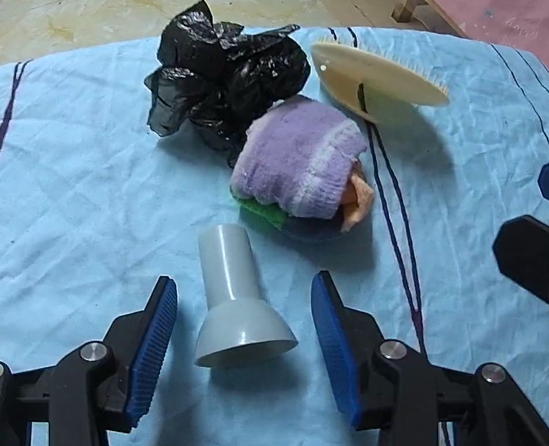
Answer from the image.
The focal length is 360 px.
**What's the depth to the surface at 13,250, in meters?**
~0.123 meters.

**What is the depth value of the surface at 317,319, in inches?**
~4.6 inches.

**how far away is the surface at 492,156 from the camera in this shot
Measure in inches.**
~7.5 inches.

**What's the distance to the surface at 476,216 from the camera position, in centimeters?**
~16.9 centimeters.

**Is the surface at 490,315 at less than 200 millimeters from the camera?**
Yes.

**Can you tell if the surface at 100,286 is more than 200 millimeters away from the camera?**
No.

